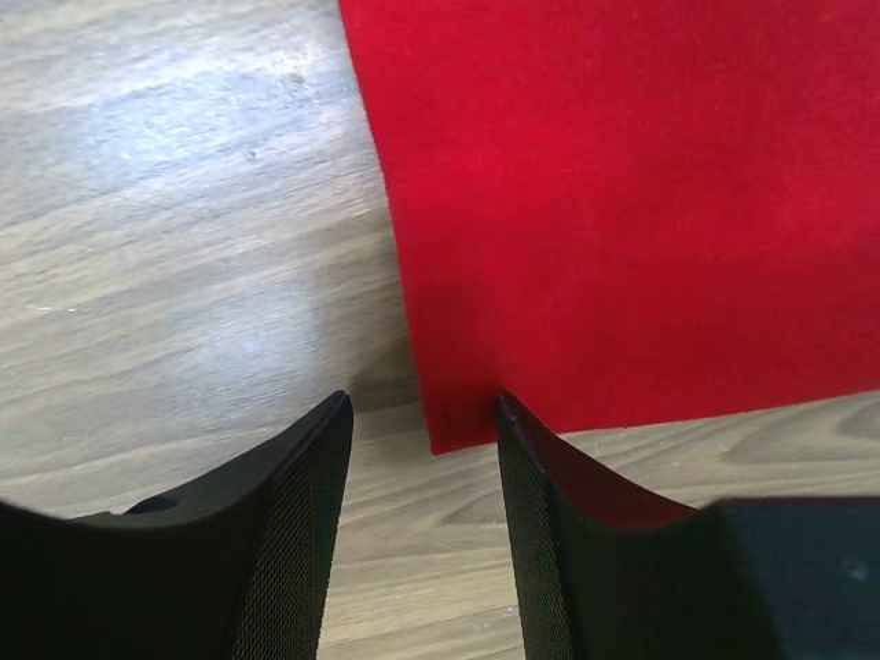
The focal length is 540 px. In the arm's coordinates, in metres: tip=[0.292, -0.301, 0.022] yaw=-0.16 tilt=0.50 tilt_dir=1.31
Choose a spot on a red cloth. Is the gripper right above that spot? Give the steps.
Red cloth: pixel (634, 186)
Going straight down, the gripper lands at: (420, 398)
Offset right in the image ~ 0.051 m
Offset up in the image ~ 0.058 m
Image right, in the arm's axes = (cos(yaw), sin(yaw)) = (cos(-0.16), sin(-0.16)) = (0.987, -0.159)
Image up, in the arm's axes = (-sin(yaw), cos(yaw)) = (0.159, 0.987)
Move = offset right * image right + offset up * image up = 0.051 * (0.987, -0.159) + 0.058 * (0.159, 0.987) = (0.060, 0.049) m
Goal = tip + move = (0.292, -0.301) + (0.060, 0.049) = (0.352, -0.252) m
Distance to move = sqrt(0.060**2 + 0.049**2) = 0.077 m
Lined up (within 0.02 m)? 0.077 >= 0.02, so no
